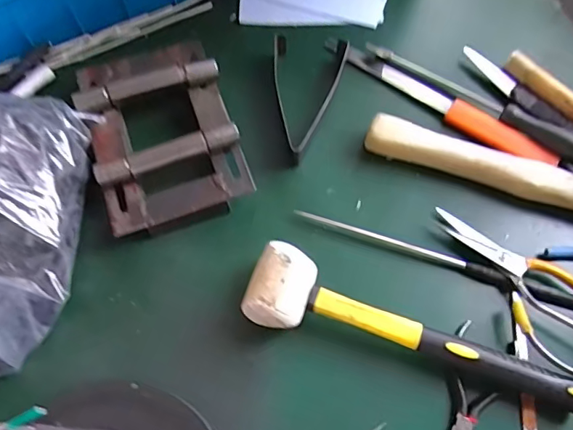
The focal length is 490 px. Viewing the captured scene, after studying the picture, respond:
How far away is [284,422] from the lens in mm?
406

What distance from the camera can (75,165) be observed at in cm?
45.5

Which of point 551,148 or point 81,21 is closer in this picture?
point 551,148

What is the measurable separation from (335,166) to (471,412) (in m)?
0.253

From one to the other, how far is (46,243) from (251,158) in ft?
0.660

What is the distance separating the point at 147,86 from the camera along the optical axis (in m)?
0.494

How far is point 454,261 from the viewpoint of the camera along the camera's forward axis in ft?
1.477

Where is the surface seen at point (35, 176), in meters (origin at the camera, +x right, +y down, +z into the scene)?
(-0.218, -0.034, 0.428)

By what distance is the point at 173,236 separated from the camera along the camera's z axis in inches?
18.54

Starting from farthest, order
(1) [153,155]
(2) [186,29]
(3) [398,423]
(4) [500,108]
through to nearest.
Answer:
(2) [186,29] > (4) [500,108] > (1) [153,155] > (3) [398,423]

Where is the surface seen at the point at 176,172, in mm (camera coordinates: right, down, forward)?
(-105, -40, 469)

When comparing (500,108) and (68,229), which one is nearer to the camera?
(68,229)

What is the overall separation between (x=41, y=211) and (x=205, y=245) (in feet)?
0.473

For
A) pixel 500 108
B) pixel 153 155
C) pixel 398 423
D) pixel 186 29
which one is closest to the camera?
pixel 398 423

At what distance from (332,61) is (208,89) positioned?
14.2 centimetres

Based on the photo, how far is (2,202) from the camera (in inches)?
15.88

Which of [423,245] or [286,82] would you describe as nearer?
[423,245]

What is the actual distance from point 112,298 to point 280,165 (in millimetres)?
204

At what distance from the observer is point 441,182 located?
49.1 cm

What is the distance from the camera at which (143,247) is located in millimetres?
466

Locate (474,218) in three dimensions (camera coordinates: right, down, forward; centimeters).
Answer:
(18.1, 0.3, 47.5)

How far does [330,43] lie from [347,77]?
0.149 feet

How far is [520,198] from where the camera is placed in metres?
0.476
